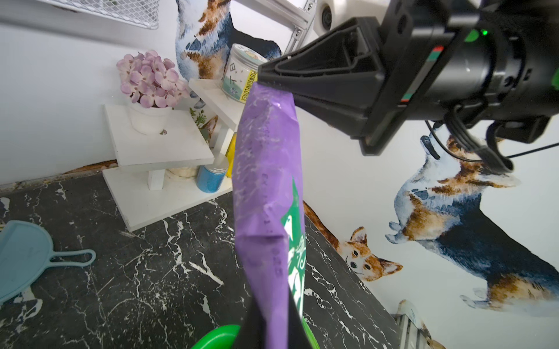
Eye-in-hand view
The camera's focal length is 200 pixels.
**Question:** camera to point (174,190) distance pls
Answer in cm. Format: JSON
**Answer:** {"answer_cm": 47}

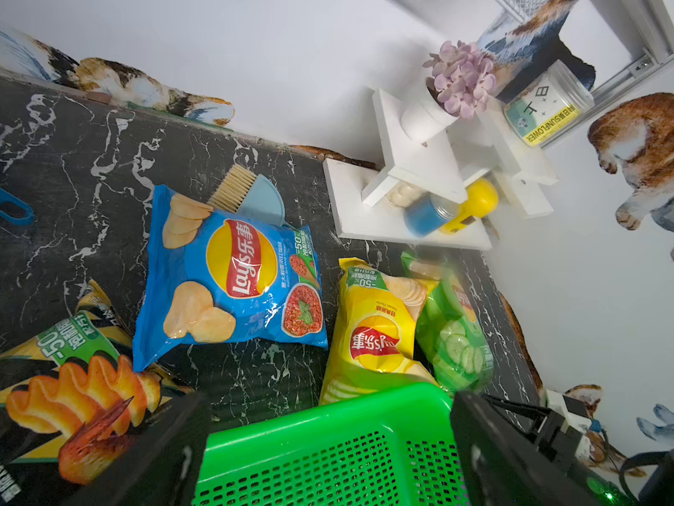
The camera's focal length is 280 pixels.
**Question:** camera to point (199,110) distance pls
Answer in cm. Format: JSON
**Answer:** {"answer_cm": 44}

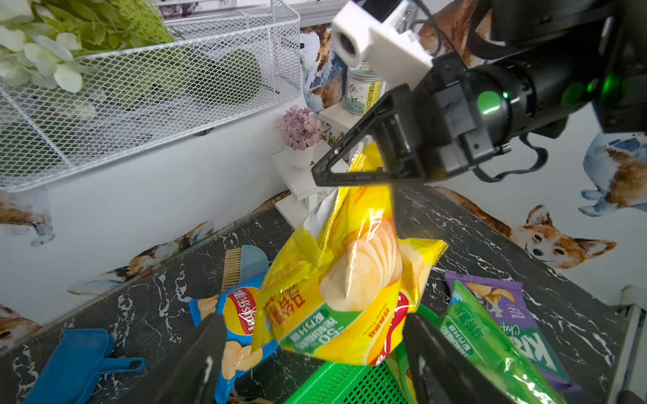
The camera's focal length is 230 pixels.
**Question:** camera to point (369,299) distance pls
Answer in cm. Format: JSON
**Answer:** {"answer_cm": 19}

